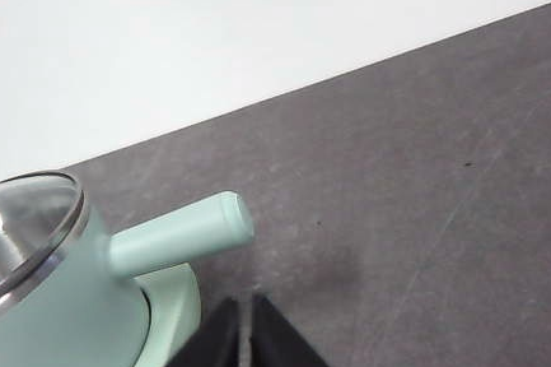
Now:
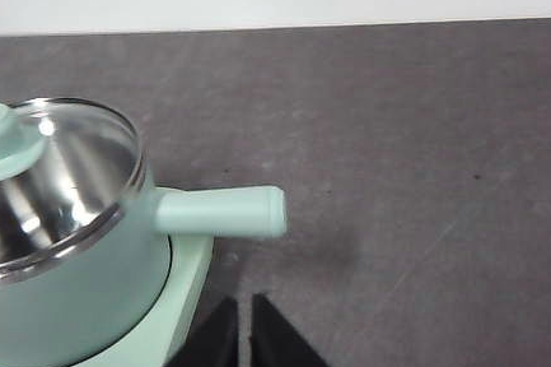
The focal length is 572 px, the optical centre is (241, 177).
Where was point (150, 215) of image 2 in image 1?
[102, 260]
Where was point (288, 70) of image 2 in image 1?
[260, 136]
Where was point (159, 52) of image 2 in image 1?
[137, 160]
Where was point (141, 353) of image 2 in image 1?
out of view
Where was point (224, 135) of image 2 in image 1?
hidden
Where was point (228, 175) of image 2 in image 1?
hidden
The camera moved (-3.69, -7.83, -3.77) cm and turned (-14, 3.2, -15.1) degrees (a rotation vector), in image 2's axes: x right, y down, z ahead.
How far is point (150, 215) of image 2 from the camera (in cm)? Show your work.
Same point in image 1: (102, 260)
Lens distortion: small
Without the rotation = (102, 260) rotated by (14, -3.2, 15.1) degrees = (69, 77)
Disparity in y = 77 - 215 = -138 px
Pixels from centre = 77 - 177 = -100 px
Depth = (focal length * move down - pixels from centre * move ahead) / disparity = (572 * (-7.83) - (-100) * (-3.77)) / (-138) = (-4478.76 - 377) / (-138) = -4855.76 / (-138) = 35.2 cm
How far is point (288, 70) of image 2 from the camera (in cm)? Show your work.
Same point in image 1: (260, 136)
Lens distortion: small
Without the rotation = (260, 136) rotated by (14, -3.2, 15.1) degrees = (258, -6)
Disparity in y = -6 - 70 = -76 px
Pixels from centre = -6 - 177 = -183 px
Depth = (focal length * move down - pixels from centre * move ahead) / disparity = (572 * (-7.83) - (-183) * (-3.77)) / (-76) = (-4478.76 - 689.91) / (-76) = -5168.67 / (-76) = 68.0 cm
